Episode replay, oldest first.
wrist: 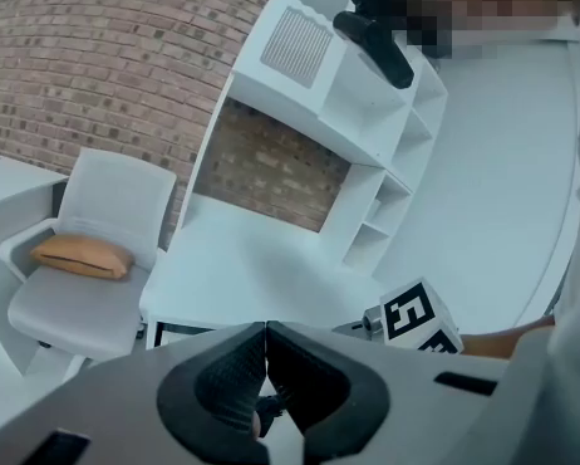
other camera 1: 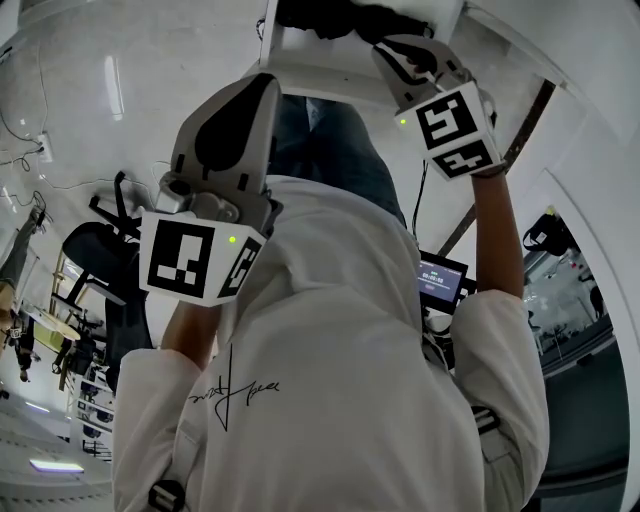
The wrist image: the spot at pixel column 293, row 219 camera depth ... 1.043 m
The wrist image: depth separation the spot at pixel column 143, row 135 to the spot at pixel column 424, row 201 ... 0.426 m
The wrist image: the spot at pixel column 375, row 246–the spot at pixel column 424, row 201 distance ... 0.411 m
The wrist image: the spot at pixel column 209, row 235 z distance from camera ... 0.587 m
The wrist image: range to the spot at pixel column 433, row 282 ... 0.937 m
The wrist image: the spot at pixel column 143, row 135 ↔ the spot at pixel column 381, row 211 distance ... 1.215 m
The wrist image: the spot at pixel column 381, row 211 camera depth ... 1.029 m
